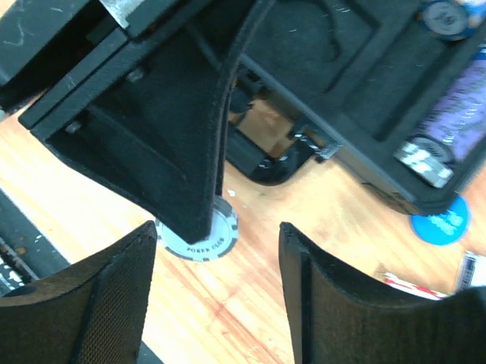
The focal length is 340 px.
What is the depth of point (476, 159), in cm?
24.0
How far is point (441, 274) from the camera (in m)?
0.290
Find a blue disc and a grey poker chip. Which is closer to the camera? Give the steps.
Blue disc: pixel (439, 229), depth ≈ 28.5 cm
Grey poker chip: pixel (213, 248), depth ≈ 16.5 cm
Comparison: 16.5 < 28.5
Answer: grey poker chip
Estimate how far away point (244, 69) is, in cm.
23.4
